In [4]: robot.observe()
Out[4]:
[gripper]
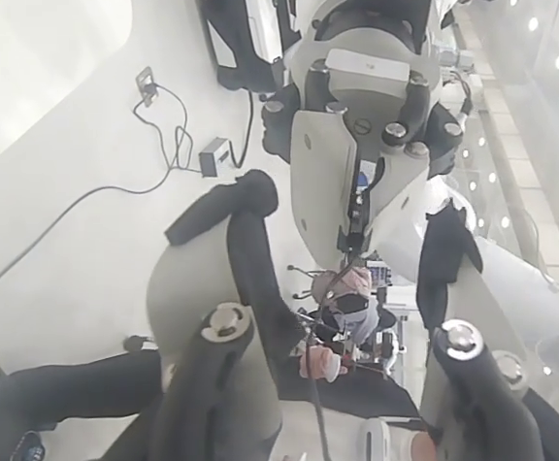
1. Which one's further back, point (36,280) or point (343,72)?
That's point (36,280).
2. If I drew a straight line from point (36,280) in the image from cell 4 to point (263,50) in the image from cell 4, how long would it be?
Looks like 1.54m.
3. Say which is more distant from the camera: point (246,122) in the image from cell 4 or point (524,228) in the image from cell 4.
Point (524,228) in the image from cell 4 is more distant.
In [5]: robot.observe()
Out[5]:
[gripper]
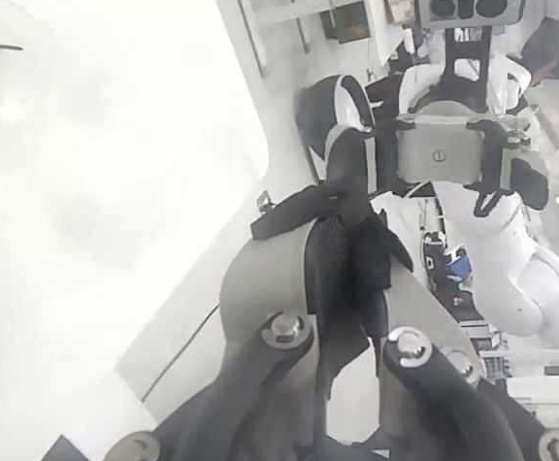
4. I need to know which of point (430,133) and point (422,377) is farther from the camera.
Point (430,133) lies farther out.
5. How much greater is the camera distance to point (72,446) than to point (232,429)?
I'd say 0.62m.
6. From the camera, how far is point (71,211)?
The camera is 0.37m from point (71,211).
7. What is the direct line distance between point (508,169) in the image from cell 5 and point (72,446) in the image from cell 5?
Looks like 0.72m.
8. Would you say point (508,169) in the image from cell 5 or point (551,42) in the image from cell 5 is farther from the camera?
Point (551,42) in the image from cell 5 is further away.
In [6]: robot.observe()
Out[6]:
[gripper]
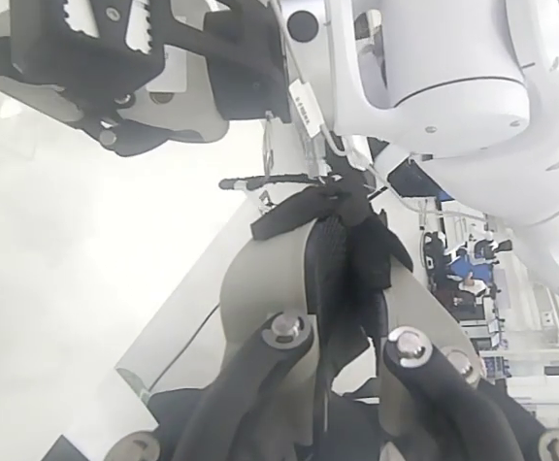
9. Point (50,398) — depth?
Somewhere near 0.34m.
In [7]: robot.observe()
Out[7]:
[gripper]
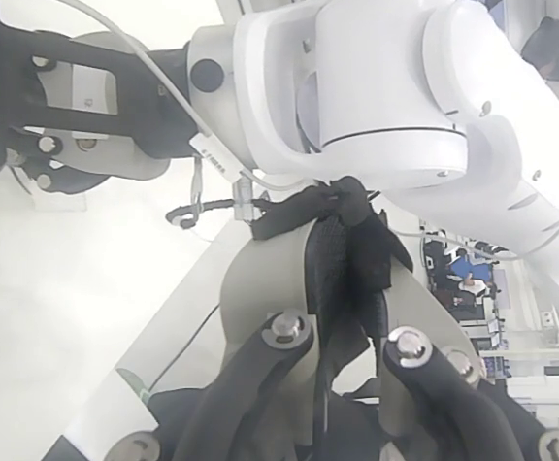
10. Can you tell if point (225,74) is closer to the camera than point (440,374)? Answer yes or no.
No.
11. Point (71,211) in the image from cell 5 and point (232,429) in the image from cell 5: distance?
Around 0.33m, point to point.
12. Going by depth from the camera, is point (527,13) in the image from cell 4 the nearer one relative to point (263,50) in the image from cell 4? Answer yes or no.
No.
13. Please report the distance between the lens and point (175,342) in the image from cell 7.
Somewhere near 1.46m.
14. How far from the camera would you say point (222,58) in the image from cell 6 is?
Depth: 0.18m.
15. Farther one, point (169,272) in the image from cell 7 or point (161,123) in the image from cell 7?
Point (169,272) in the image from cell 7 lies farther out.
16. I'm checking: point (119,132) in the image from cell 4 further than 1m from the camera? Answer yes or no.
Yes.
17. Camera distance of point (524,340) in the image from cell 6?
That's 4.58m.
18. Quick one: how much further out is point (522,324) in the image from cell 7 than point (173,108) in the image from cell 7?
About 4.46m.
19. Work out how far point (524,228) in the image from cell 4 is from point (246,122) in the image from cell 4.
Just about 4.06m.
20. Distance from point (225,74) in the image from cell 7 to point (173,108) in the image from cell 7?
Around 0.03m.
